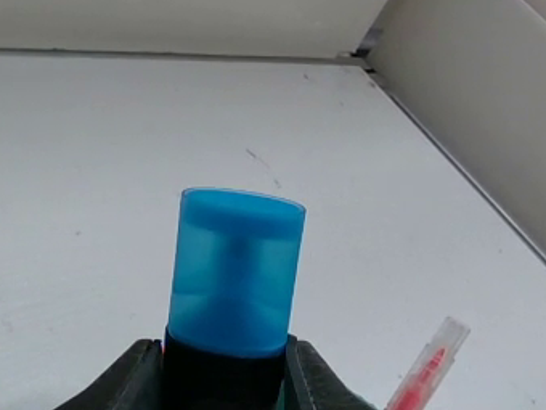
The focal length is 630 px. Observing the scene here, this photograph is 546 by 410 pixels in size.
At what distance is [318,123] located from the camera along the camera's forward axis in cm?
60.1

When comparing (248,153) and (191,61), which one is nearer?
(248,153)

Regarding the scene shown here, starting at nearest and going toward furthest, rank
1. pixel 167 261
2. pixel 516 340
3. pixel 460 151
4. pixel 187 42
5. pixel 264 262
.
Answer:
pixel 264 262 < pixel 167 261 < pixel 516 340 < pixel 187 42 < pixel 460 151

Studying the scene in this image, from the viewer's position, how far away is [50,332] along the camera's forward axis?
0.994ft

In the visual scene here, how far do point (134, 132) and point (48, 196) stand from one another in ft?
0.33

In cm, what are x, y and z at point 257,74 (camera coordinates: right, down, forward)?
(-1.5, -12.0, 60.8)

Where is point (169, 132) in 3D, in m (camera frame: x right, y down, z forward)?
(-0.077, -0.053, 0.473)

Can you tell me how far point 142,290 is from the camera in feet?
1.15

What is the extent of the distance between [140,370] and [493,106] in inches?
26.73

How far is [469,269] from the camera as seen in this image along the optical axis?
54.4 centimetres

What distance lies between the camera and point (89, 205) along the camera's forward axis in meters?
0.38

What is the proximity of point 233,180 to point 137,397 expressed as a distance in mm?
373

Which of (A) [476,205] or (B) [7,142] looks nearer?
(B) [7,142]

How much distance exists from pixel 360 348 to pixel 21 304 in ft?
0.69

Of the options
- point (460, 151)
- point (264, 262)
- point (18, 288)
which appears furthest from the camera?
point (460, 151)

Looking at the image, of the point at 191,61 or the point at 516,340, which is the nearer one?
the point at 516,340

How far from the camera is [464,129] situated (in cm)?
74.4

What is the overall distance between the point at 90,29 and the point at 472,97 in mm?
433

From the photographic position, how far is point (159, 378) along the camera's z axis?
117mm

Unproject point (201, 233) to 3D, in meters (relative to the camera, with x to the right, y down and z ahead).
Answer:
(-0.014, 0.006, 0.123)

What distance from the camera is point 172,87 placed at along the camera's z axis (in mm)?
522

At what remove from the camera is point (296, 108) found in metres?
0.60

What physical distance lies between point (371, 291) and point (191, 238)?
1.131 ft
